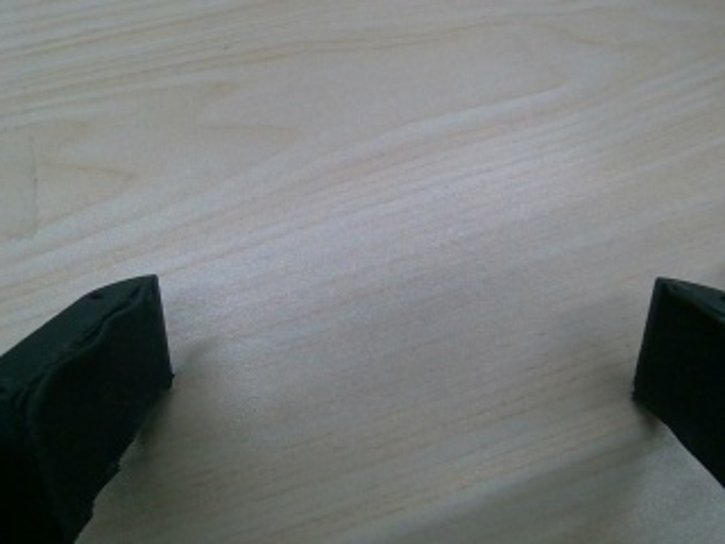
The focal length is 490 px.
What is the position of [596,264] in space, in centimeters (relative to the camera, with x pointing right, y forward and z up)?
(5.1, 10.8, 0.2)

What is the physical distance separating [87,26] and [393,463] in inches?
5.90

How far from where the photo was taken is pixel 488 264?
108mm

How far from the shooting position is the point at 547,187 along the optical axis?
0.385 ft

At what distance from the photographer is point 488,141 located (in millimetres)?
124

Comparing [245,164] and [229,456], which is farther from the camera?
[245,164]

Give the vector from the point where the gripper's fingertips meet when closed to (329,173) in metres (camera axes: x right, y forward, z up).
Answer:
(-0.016, 0.006, 0.031)

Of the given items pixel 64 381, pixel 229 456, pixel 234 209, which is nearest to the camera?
pixel 64 381

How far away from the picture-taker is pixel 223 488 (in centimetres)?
8.8

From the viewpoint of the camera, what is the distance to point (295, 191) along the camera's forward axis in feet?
0.384

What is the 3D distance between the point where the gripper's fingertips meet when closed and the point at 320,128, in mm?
50

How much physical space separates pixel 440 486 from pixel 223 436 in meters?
0.041

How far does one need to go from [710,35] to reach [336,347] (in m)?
0.141

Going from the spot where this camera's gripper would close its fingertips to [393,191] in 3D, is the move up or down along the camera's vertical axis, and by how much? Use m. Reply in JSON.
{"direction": "up", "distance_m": 0.027}

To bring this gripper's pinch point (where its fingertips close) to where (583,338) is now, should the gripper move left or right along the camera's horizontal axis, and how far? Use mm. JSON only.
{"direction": "right", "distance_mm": 37}

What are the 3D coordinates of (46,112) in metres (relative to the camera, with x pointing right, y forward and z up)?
(-0.084, 0.129, 0.043)

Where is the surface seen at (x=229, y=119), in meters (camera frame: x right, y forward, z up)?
(-0.035, 0.128, 0.040)

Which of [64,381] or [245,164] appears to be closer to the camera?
[64,381]

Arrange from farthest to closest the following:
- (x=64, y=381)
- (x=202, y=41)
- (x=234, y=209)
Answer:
(x=202, y=41) → (x=234, y=209) → (x=64, y=381)

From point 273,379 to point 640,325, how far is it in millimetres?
76

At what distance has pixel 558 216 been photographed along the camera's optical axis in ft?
0.373

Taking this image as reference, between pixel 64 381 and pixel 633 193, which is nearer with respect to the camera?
pixel 64 381

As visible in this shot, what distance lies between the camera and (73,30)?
0.144 m

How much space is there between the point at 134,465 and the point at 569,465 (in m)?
0.080

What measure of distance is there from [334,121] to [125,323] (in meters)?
0.076

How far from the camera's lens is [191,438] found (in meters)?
0.092

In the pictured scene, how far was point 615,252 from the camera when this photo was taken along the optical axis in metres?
0.109
